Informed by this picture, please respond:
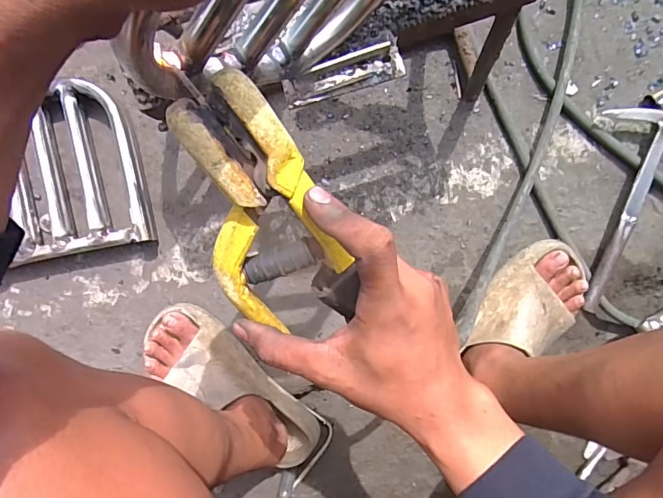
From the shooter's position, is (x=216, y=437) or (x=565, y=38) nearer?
(x=216, y=437)

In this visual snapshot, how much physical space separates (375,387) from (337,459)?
0.520 metres

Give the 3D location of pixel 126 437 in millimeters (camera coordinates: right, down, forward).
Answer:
(-111, 102, 240)

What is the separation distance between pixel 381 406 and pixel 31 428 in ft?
0.579

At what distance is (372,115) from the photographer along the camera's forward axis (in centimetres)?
63.8

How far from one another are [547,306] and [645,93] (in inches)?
13.13

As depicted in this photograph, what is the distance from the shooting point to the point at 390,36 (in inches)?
15.53

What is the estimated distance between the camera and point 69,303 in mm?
655

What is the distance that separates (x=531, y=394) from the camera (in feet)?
1.554

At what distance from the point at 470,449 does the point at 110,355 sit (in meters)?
0.576

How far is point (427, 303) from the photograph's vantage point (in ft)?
0.840

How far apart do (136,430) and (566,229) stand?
1.979ft

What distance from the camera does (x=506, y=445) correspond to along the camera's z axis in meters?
0.254

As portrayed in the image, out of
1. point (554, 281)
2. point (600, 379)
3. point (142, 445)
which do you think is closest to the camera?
point (142, 445)

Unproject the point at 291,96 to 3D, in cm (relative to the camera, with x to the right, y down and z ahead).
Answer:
(-3.6, -13.6, 39.4)

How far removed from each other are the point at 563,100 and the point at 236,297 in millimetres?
564

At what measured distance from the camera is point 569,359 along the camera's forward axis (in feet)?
1.462

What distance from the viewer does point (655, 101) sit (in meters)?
0.612

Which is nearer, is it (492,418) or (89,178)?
(492,418)

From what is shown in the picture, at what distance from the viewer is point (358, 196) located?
2.103 ft

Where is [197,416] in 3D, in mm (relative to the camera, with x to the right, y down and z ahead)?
(-107, 133, 353)

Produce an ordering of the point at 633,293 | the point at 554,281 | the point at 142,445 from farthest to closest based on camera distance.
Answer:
1. the point at 633,293
2. the point at 554,281
3. the point at 142,445

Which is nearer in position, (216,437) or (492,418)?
(492,418)
